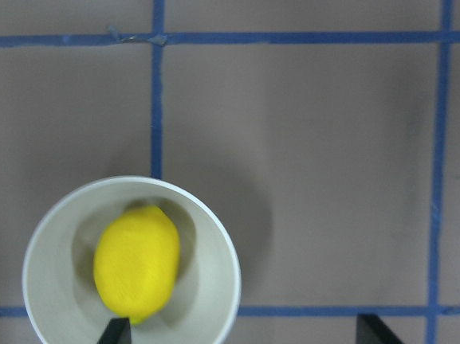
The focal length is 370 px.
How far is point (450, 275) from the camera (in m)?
0.324
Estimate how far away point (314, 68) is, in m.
0.313
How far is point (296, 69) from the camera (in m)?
0.313
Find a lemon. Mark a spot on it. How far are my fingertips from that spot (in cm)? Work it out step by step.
Where the fingertips would meet: at (240, 324), depth ≈ 16.0 cm
Lemon: at (138, 247), depth ≈ 26.8 cm
Ahead = object depth - fingertip depth = 26.8 - 16.0 = 10.8 cm
Right of the fingertips ≈ -6.6 cm
Down from the fingertips ≈ -1.7 cm
Total distance = √(ahead² + right² + down²) = √(10.8² + (-6.6)² + (-1.7)²) = 12.8 cm
